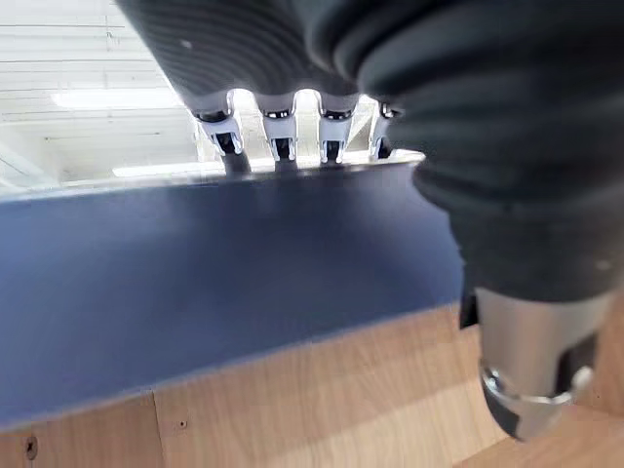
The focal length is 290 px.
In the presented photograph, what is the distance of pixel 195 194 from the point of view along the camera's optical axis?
9.9 centimetres

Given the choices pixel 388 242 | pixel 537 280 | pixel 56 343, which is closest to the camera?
pixel 537 280

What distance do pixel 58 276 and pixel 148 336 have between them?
3.1cm

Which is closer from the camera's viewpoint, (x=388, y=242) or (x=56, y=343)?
(x=56, y=343)

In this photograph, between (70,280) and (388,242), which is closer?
(70,280)

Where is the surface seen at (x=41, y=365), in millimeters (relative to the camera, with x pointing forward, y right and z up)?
(77, -74, -32)

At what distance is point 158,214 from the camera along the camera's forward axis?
94 mm

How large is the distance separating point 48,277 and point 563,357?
13.1 cm

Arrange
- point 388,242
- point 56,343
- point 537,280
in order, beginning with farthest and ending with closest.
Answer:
point 388,242 → point 56,343 → point 537,280

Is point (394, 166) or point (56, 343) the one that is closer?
point (56, 343)

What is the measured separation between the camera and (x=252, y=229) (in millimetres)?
102

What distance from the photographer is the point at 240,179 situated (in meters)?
0.104

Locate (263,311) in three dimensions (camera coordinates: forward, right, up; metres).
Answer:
(0.095, -0.018, -0.022)

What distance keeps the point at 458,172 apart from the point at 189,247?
0.275ft

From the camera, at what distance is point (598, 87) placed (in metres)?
0.041

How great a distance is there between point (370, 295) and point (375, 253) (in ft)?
0.051

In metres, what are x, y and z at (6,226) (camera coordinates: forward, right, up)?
(0.084, -0.090, 0.005)

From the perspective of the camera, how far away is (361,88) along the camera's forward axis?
0.219 ft

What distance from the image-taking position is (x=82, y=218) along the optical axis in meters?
0.088

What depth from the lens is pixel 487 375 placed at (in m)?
0.078

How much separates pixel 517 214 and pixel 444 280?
63 millimetres

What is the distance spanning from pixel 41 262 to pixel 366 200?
10.4 centimetres

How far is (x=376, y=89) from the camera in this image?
63 millimetres
